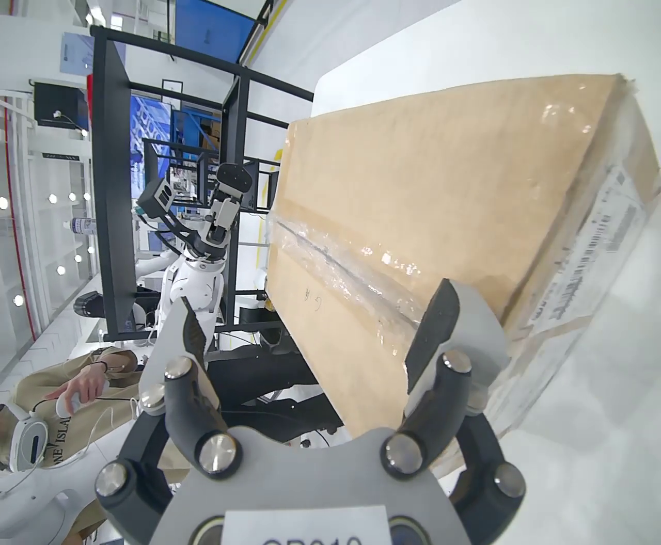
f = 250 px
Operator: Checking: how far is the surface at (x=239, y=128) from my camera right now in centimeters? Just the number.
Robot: 71.5
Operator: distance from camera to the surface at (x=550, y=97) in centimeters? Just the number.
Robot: 9.3
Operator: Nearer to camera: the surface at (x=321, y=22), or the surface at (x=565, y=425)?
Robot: surface at (x=565, y=425)
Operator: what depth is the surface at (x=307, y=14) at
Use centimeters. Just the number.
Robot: 205.9
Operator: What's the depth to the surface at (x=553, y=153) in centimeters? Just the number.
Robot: 9.3
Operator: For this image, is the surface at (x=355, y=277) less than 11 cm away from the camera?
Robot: No.
